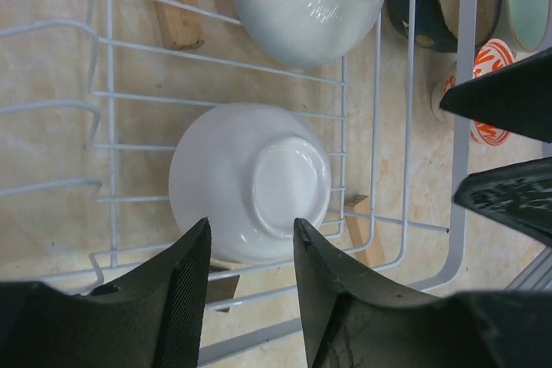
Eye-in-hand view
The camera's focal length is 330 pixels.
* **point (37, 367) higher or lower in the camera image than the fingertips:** lower
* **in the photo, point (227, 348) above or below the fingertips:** below
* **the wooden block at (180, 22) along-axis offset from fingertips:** 140 mm
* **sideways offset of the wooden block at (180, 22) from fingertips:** left by 48 mm
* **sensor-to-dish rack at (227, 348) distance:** 152 mm
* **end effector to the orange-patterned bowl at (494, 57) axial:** 272 mm
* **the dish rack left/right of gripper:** left
